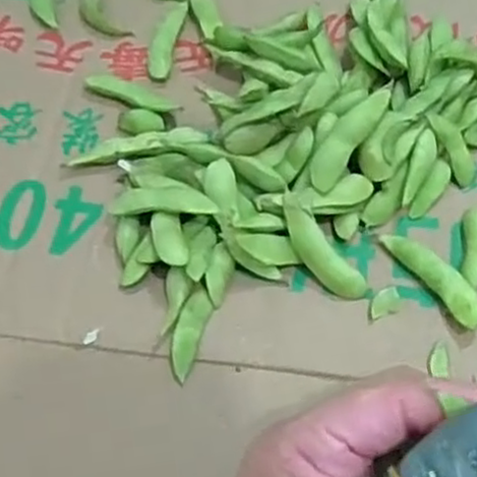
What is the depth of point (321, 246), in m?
0.294
